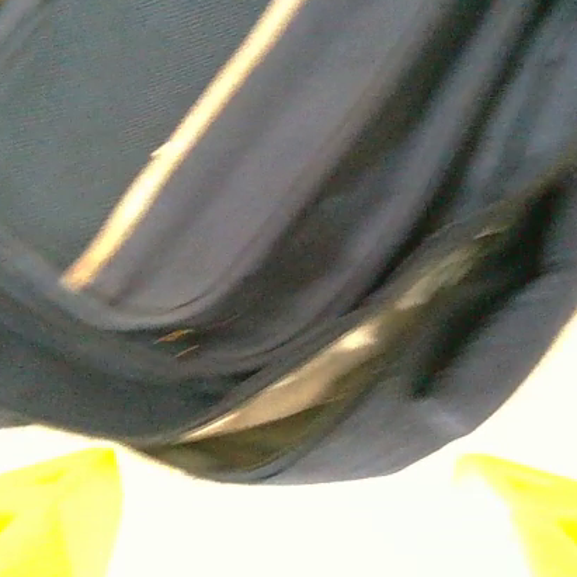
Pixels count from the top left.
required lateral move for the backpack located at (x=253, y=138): left
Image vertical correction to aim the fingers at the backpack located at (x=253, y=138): up
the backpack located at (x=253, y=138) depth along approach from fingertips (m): 0.12
